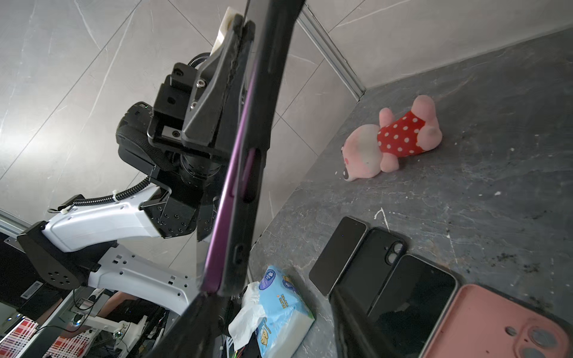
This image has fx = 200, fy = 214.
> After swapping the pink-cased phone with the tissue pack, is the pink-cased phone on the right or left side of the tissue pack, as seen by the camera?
Left
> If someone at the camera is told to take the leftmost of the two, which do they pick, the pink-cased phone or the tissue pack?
The tissue pack
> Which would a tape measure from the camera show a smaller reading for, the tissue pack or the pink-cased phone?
The pink-cased phone
